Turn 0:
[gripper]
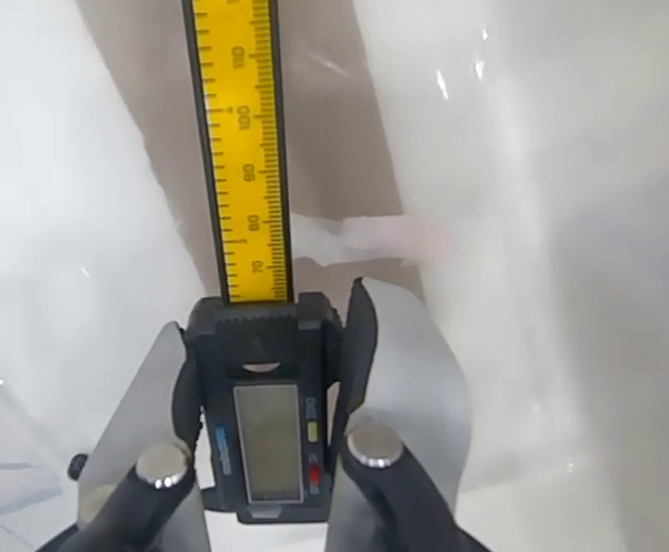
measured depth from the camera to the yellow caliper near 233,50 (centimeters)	9
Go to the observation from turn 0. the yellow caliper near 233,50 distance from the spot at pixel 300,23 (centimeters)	3
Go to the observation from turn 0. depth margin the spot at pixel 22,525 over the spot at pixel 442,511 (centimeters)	9
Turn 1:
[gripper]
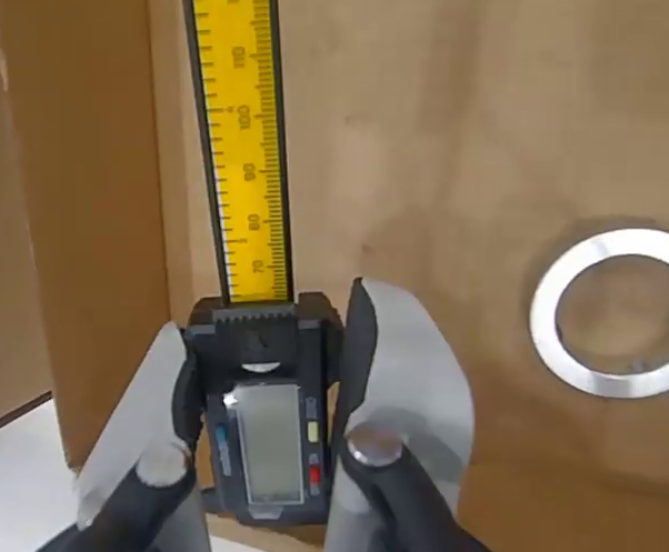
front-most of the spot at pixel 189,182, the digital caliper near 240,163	digital caliper near 240,163
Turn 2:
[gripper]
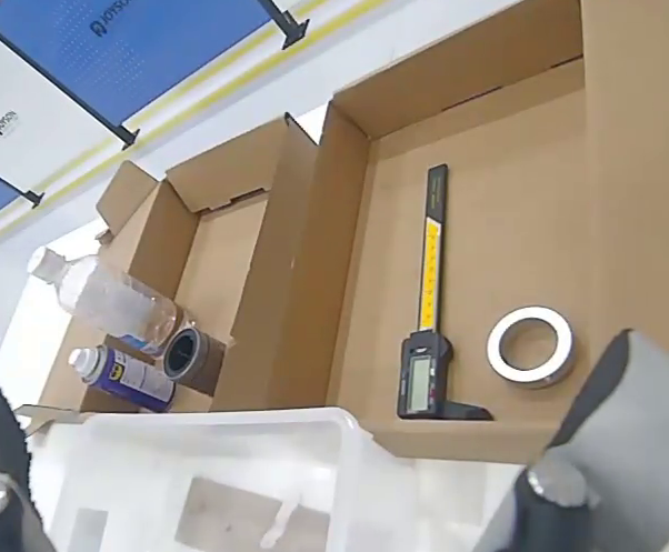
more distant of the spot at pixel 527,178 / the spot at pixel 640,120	spot at pixel 527,178
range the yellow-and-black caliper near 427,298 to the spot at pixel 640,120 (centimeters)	17
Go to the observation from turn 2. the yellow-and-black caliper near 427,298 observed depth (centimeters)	41
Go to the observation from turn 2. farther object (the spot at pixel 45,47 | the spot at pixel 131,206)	spot at pixel 45,47
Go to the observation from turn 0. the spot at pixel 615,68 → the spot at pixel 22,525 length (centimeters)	22
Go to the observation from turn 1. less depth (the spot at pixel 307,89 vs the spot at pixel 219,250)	spot at pixel 219,250
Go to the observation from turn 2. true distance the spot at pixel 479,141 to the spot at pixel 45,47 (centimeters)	332
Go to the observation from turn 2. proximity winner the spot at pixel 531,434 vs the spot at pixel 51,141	spot at pixel 531,434
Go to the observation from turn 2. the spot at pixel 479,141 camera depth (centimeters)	47
